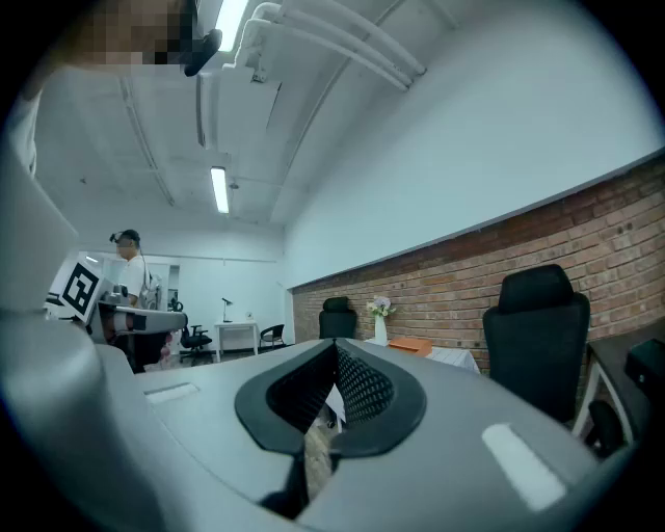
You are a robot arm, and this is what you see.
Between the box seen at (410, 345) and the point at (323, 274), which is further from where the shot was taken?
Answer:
The point at (323, 274)
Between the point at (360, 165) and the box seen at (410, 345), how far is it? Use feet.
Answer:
5.3 ft
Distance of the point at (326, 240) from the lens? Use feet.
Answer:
6.4 ft
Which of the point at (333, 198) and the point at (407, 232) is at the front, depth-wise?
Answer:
The point at (407, 232)
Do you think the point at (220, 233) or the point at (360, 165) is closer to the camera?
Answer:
The point at (360, 165)
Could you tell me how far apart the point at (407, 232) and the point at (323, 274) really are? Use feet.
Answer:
4.0 ft
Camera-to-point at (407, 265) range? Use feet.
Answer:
3.6 ft
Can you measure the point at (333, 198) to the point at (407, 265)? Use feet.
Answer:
4.1 ft
